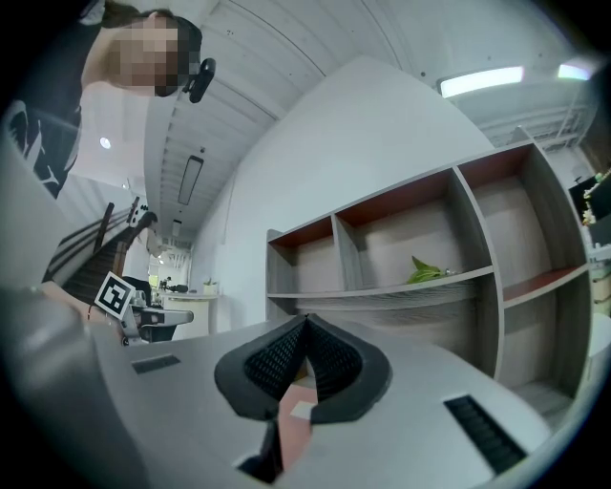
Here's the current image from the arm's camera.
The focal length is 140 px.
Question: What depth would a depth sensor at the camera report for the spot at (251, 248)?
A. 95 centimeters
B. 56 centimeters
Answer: A

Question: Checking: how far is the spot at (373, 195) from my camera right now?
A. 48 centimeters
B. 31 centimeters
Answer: B

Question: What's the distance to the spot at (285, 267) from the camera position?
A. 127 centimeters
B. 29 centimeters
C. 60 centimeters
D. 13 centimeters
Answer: C

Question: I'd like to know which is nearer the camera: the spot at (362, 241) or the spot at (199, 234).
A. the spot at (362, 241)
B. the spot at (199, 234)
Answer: A

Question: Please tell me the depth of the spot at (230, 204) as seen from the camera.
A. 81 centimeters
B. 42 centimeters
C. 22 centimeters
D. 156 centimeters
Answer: D

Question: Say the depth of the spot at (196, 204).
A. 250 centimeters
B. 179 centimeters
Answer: A

